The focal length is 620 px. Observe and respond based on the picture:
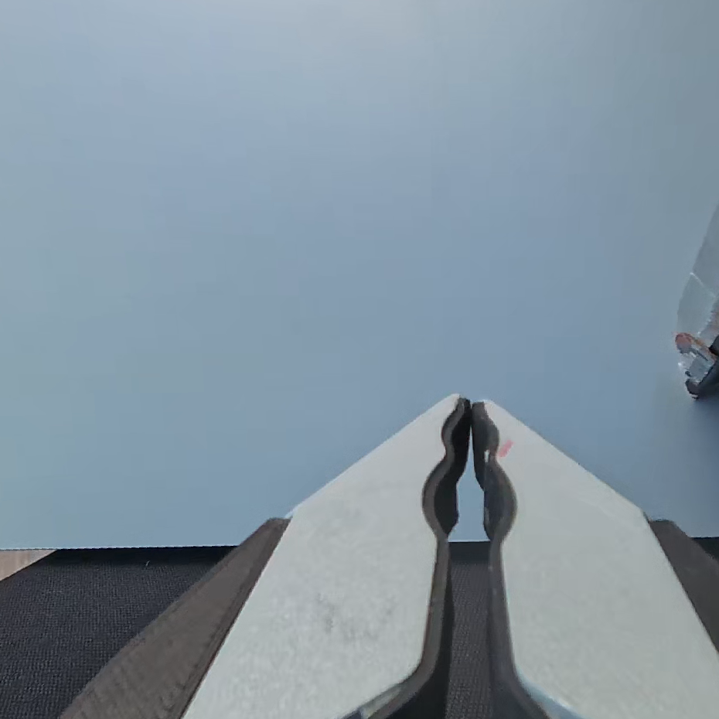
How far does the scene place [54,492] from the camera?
1.280 ft

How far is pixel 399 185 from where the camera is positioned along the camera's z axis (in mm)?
370

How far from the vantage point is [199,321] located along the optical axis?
0.389 meters

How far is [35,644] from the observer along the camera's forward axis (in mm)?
285

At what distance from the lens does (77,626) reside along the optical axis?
300 millimetres

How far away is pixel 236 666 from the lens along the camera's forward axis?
0.235 ft

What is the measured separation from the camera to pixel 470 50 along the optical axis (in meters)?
0.378

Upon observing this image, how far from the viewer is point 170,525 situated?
36.0cm

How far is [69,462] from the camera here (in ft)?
1.288
